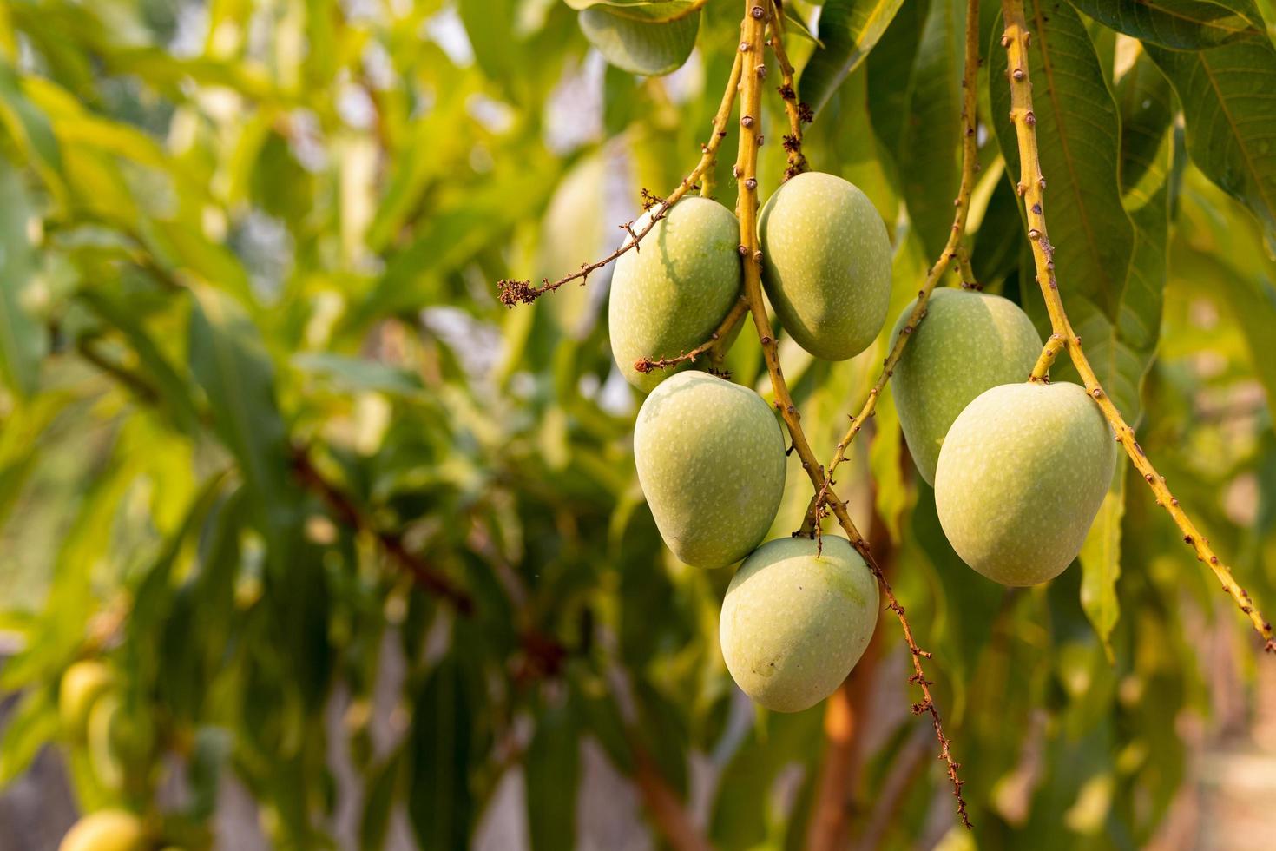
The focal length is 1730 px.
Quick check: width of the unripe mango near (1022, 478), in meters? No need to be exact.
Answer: 0.08 m
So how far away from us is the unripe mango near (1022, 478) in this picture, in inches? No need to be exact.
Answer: 26 in
